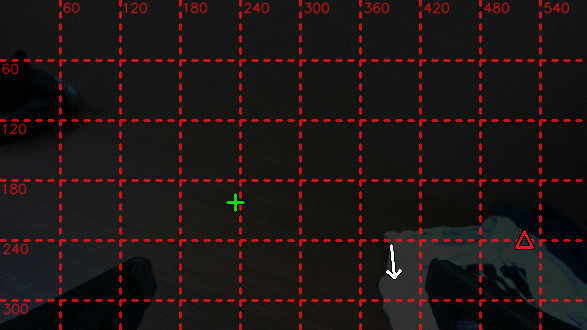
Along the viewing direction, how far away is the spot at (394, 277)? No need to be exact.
~14 in

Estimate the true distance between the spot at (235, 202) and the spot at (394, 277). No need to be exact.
~10 in

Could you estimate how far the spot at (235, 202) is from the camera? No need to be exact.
~19 in

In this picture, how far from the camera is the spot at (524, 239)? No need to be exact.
~17 in

